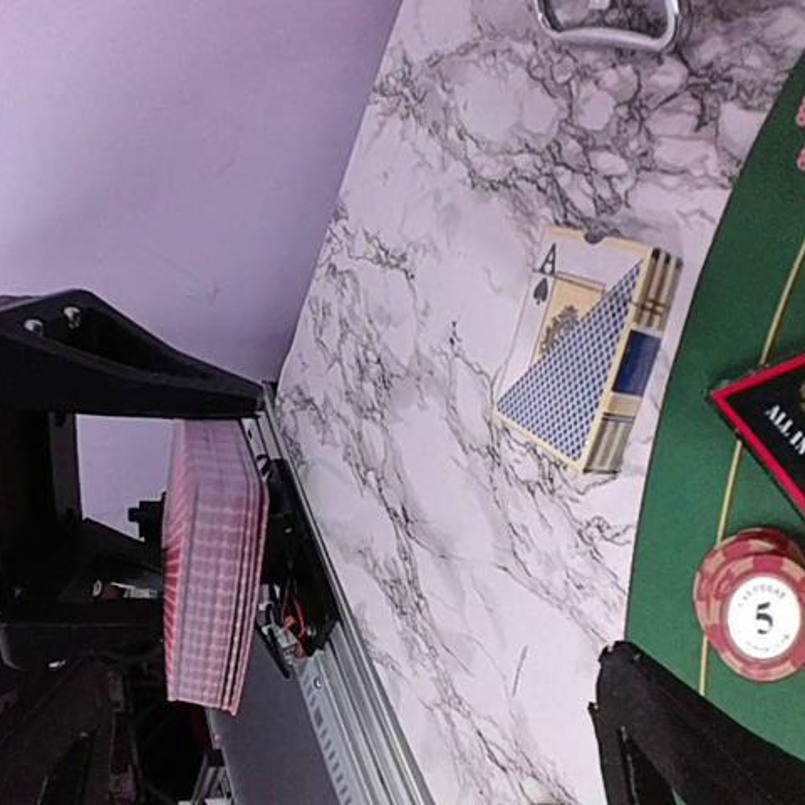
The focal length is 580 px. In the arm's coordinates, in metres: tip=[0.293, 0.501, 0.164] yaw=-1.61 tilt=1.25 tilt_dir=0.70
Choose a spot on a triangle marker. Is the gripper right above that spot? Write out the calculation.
Triangle marker: at (794, 411)
Going straight down, the gripper lands at: (720, 616)
Error right in the image ≈ 0.035 m
Error up in the image ≈ 0.058 m
Image right, in the arm's axes = (cos(yaw), sin(yaw)) = (cos(-1.61), sin(-1.61)) = (-0.039, -0.999)
Image up, in the arm's axes = (-sin(yaw), cos(yaw)) = (0.999, -0.039)
Move = error right × image right + error up × image up = 0.035 × (-0.039, -0.999) + 0.058 × (0.999, -0.039) = (0.057, -0.037) m
New position = tip + move = (0.293, 0.501) + (0.057, -0.037) = (0.350, 0.464) m
Length of the move = √(0.057² + (-0.037)²) = 0.068 m
Lined up (within 0.02 m)? 0.068 ≥ 0.02, so no
